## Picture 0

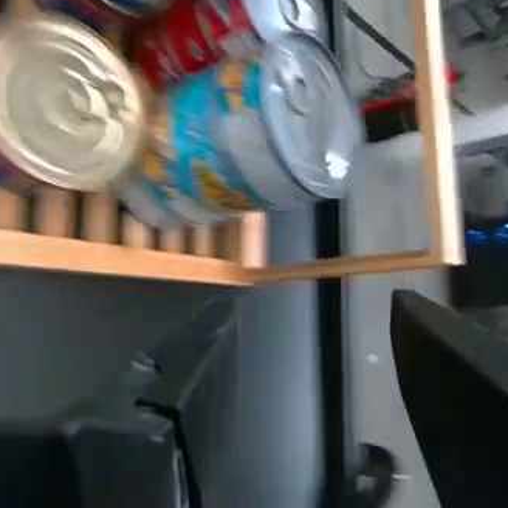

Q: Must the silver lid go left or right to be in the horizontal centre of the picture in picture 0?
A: Right
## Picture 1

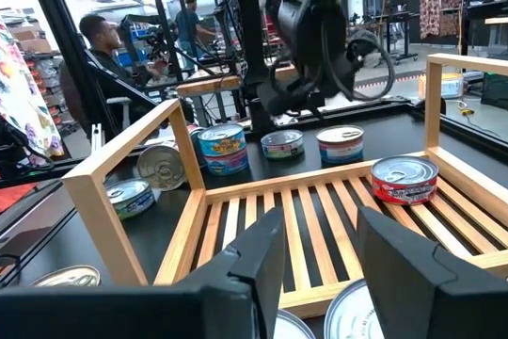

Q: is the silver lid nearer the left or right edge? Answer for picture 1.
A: Right
